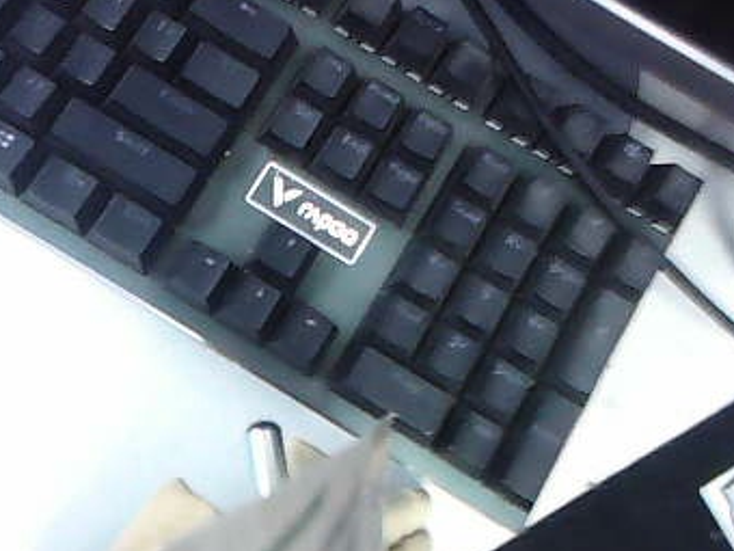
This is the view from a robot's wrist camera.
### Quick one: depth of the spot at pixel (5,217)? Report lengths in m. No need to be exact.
0.31 m

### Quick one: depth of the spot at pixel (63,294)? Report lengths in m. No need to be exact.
0.34 m

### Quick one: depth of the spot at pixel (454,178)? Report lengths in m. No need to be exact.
0.33 m

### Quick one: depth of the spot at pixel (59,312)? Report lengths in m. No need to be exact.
0.34 m

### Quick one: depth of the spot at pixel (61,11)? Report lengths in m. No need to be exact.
0.32 m

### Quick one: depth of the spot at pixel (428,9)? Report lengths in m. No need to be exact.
0.34 m

